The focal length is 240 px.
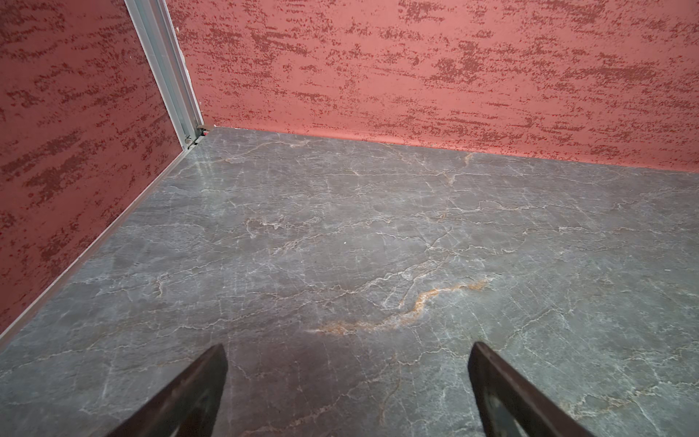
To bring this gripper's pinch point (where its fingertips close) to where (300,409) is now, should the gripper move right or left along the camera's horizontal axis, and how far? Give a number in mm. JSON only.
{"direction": "left", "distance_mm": 29}

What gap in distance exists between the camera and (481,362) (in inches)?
3.39

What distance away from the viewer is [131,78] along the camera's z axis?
0.330 meters

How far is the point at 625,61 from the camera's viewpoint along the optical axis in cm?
34.6

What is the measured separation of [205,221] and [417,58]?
35.3cm

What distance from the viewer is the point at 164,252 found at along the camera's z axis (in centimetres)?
23.5

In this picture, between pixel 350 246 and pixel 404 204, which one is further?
pixel 404 204

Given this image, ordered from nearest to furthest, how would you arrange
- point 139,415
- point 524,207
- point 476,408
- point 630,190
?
point 139,415
point 476,408
point 524,207
point 630,190

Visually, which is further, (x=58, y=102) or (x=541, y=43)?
(x=541, y=43)

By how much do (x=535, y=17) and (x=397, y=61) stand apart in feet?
0.590

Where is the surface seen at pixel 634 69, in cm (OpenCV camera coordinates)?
(41.1, -19.7, 35.1)

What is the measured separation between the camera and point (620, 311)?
227 millimetres

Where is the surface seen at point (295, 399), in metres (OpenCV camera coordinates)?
(-0.034, 0.113, 0.163)

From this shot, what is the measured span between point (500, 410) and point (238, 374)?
161 mm

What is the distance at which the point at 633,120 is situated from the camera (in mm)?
397

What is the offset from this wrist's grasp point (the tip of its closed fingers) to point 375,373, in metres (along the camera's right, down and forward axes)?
(0.021, 0.055, 0.084)

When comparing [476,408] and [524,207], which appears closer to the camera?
[476,408]

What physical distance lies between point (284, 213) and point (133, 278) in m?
0.144

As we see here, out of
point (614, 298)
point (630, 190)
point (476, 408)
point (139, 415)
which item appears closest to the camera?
point (139, 415)

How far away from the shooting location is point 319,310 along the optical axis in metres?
0.207

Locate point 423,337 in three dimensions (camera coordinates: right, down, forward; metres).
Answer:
(0.062, 0.090, 0.198)

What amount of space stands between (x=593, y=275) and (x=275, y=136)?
0.441 meters

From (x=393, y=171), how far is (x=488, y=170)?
151 millimetres

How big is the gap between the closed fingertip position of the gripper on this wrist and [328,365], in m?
0.099

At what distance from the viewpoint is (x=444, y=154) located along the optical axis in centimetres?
40.5

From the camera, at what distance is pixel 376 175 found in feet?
1.147

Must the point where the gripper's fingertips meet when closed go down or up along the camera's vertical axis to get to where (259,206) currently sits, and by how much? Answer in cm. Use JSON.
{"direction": "up", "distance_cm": 6.2}
